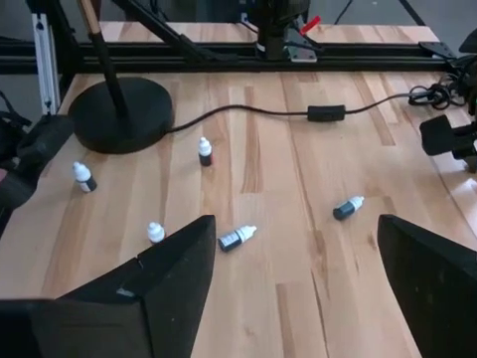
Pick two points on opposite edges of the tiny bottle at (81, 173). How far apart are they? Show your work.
Real size: about 4.4 cm
Opposite edges: (75, 162), (91, 191)
Size in the image = sqrt((91 - 75)^2 + (191 - 162)^2) = 33 px
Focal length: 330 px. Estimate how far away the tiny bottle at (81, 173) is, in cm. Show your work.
Distance = focal length * real size / size in the image = 330 * 4.4 / 33 = 44.0 cm
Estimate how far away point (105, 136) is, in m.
0.461
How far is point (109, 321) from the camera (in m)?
0.047
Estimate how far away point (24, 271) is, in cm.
35.5
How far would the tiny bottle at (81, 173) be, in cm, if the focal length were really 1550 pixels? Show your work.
Distance = focal length * real size / size in the image = 1550 * 4.4 / 33 = 206.7 cm
